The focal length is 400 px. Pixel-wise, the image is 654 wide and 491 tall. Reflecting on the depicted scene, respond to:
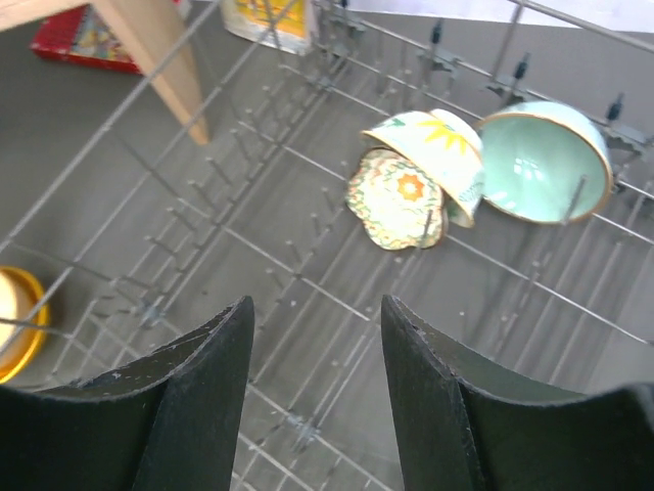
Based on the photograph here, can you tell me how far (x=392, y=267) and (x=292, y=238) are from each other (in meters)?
0.112

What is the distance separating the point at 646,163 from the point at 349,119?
0.319 meters

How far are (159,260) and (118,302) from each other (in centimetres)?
6.4

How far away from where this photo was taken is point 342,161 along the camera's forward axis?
0.462 metres

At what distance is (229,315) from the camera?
0.117m

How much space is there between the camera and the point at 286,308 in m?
0.412

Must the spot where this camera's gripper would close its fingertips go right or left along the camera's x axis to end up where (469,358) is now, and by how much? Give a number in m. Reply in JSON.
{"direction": "right", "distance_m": 0.035}

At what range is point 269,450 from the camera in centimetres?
36.9

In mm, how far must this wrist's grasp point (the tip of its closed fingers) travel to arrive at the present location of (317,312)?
262

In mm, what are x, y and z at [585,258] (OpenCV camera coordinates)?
(255, 9, 392)

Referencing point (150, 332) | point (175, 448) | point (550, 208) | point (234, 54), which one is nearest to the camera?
point (175, 448)

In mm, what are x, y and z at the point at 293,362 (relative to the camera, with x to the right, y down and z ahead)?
(-32, 111, 393)

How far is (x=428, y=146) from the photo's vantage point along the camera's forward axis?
284 millimetres

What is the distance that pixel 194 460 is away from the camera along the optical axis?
8.0cm

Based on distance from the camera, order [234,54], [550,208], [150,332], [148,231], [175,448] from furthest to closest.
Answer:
[234,54] → [148,231] → [150,332] → [550,208] → [175,448]

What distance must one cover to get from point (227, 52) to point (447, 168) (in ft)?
1.312

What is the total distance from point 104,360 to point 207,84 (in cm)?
36.2

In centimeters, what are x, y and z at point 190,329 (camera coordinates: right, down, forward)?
(-14.2, 8.5, 41.8)

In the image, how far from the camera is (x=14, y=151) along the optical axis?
529mm

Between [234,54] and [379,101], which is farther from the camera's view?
[234,54]

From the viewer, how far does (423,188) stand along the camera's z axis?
35.8 centimetres

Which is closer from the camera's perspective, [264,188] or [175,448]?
[175,448]

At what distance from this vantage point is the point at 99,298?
439mm

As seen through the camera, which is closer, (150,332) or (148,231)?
(150,332)

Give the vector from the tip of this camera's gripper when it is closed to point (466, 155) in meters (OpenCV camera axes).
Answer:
(0.105, -0.087, 0.140)

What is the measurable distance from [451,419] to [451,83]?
45.1 cm

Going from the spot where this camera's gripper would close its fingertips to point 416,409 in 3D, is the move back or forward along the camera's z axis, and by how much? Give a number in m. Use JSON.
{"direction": "back", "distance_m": 0.055}
